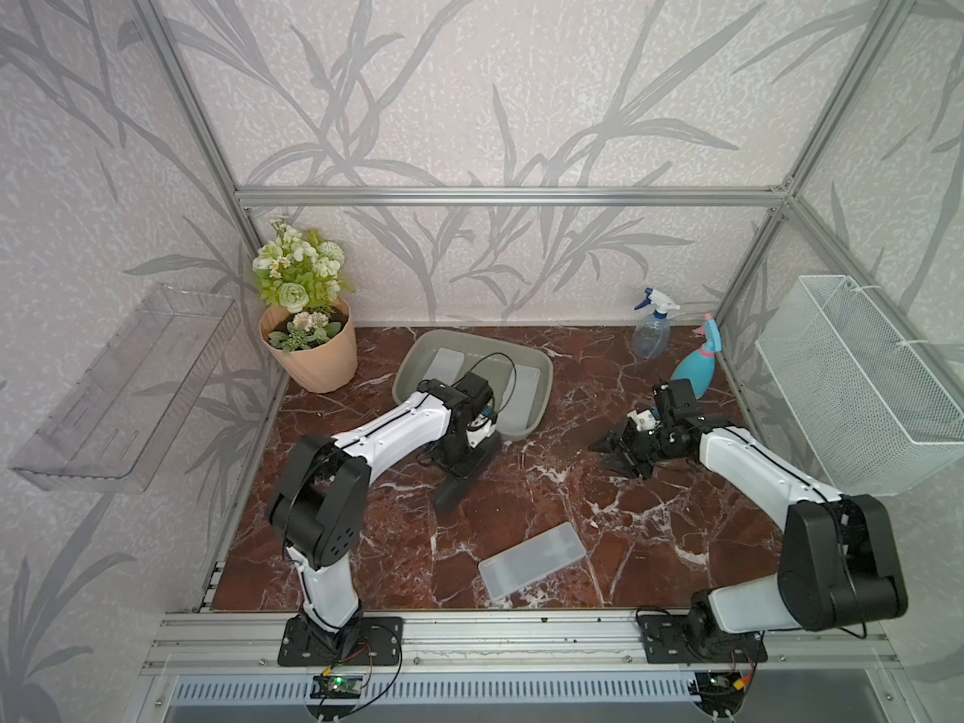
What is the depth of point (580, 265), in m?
1.138
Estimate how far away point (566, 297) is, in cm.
121.6
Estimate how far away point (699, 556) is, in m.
0.849
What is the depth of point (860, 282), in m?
0.773
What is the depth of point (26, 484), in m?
0.549
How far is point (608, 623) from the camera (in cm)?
78.9
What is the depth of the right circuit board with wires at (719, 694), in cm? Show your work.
Physical size ≈ 8.6 cm
Edges: (691, 694), (747, 694)
Size in pixels = 747 - 691 = 56 px
Focal length ≈ 440 px
Distance from the camera = focal length · physical size / size in pixels = 440 · 8.6 / 56 = 67.6 cm
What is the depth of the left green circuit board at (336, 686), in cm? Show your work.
Physical size ≈ 8.1 cm
Edges: (312, 686), (361, 686)
Size in pixels = 361 - 312 = 49 px
Distance from the camera = focal length · physical size / size in pixels = 440 · 8.1 / 49 = 72.7 cm
